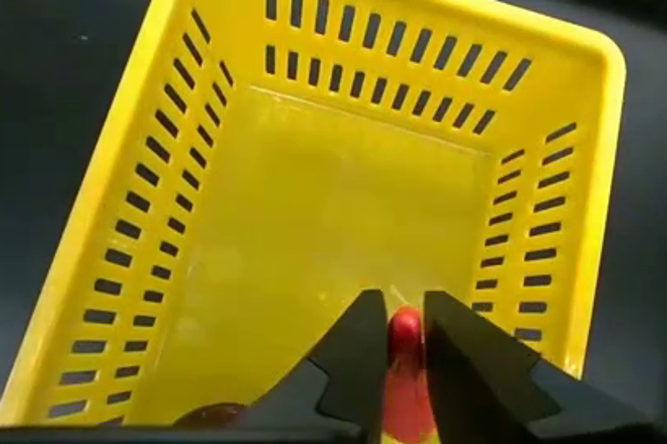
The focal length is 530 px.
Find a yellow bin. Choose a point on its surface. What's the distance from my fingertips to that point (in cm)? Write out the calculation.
Where the fingertips would meet: pixel (416, 319), depth ≈ 10.9 cm
Yellow bin: pixel (358, 137), depth ≈ 17.7 cm
Forward = object depth - fingertip depth = 17.7 - 10.9 = 6.8 cm
Right of the fingertips ≈ -1.3 cm
Down from the fingertips ≈ -4.9 cm
Distance = √(forward² + right² + down²) = √(6.8² + (-1.3)² + (-4.9)²) = 8.5 cm
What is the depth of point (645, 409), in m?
0.17
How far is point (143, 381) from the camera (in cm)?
15.2
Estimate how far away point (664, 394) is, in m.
0.18
